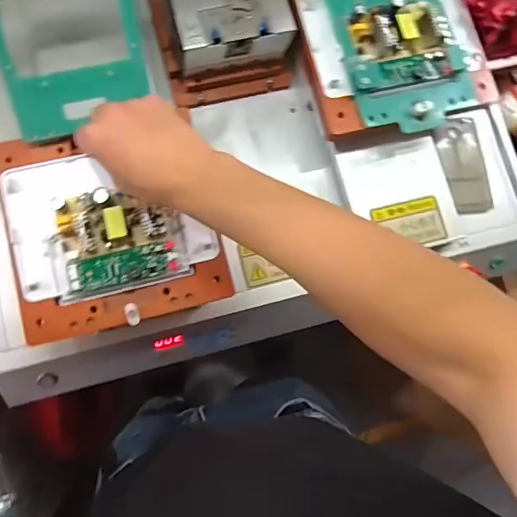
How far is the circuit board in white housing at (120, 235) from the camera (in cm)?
43.2
